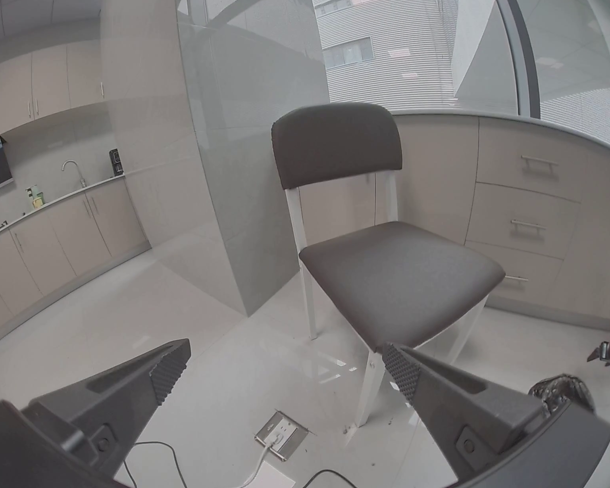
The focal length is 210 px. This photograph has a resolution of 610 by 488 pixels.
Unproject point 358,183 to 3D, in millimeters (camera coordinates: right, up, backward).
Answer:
(229, 252, -834)

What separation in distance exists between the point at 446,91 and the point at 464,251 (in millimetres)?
1112

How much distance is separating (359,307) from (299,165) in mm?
342

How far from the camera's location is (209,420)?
1.568ft

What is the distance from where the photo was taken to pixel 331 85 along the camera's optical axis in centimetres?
123.0

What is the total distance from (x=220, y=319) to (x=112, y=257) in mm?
1504

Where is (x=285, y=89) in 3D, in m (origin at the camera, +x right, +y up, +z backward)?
(-0.079, 0.755, -0.853)

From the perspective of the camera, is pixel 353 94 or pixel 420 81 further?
pixel 353 94

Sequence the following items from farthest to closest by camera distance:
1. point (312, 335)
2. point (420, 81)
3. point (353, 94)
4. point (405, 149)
point (353, 94), point (420, 81), point (312, 335), point (405, 149)

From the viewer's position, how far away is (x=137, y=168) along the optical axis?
93.5cm

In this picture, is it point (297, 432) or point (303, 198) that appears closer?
point (297, 432)

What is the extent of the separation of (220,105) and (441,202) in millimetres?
873

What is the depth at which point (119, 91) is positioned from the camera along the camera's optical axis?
71.4cm

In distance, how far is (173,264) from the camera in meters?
1.23

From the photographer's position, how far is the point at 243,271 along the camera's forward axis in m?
0.83

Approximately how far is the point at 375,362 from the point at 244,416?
505 mm

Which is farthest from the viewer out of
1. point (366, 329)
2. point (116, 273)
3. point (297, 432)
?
point (116, 273)

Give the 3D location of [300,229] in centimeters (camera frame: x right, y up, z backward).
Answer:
(-1.2, 4.0, -55.9)

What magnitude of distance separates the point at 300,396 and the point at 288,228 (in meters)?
0.76

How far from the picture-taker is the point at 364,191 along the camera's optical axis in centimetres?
83.7

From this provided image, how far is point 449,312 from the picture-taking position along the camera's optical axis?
290 millimetres

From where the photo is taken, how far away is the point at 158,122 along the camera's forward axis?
24.29 inches

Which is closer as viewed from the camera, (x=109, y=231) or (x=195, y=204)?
(x=195, y=204)
